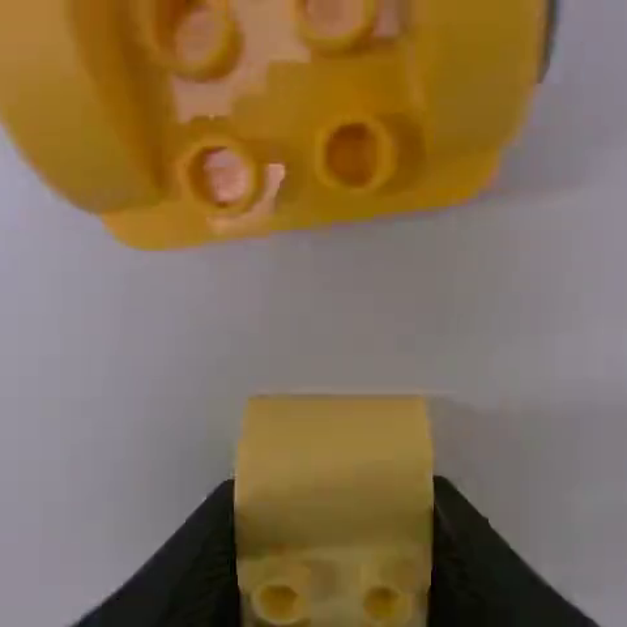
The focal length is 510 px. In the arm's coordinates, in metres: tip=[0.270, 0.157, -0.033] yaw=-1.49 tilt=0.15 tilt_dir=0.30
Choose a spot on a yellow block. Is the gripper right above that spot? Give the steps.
Yellow block: pixel (335, 446)
Where the gripper would land: (337, 507)
Gap right in the picture ≈ 0.000 m
Gap up in the picture ≈ 0.018 m
Picture right, in the arm's axes = (cos(yaw), sin(yaw)) = (cos(-1.49), sin(-1.49)) = (0.081, -0.997)
Picture up, in the arm's axes = (-sin(yaw), cos(yaw)) = (0.997, 0.081)
Move = gap right × picture right + gap up × picture up = 0.000 × (0.081, -0.997) + 0.018 × (0.997, 0.081) = (0.018, 0.001) m
Target = tip + move = (0.270, 0.157) + (0.018, 0.001) = (0.288, 0.158) m
Distance to move = √(0.018² + 0.001²) = 0.018 m
Lined up (within 0.02 m)? 0.018 < 0.02, so yes
